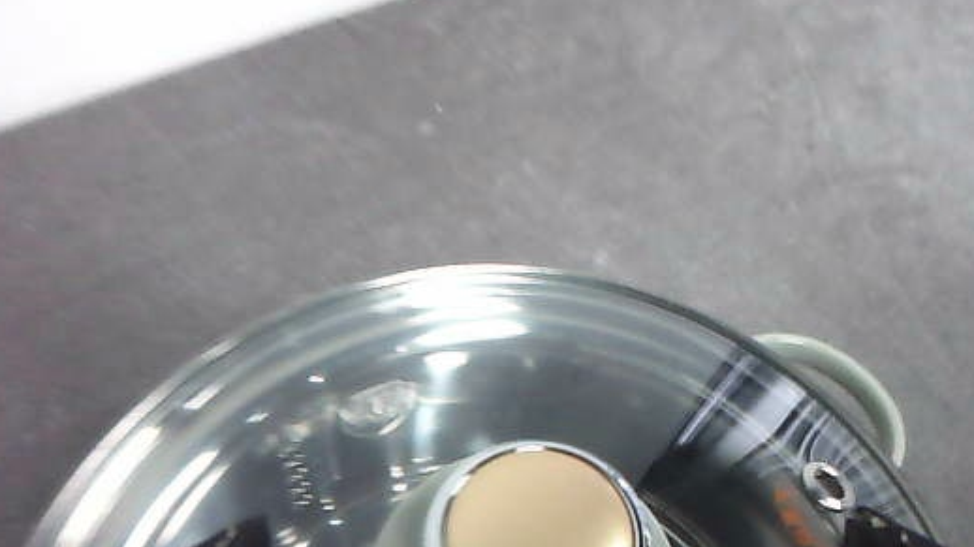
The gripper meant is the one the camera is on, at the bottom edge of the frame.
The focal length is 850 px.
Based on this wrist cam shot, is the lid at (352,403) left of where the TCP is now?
Yes.
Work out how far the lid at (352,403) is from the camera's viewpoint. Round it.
The lid at (352,403) sits 27 cm from the camera.
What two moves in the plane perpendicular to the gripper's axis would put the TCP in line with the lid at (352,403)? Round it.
The sideways and vertical offset from the gripper's axis to the lid at (352,403) is 6 cm left and 3 cm down.
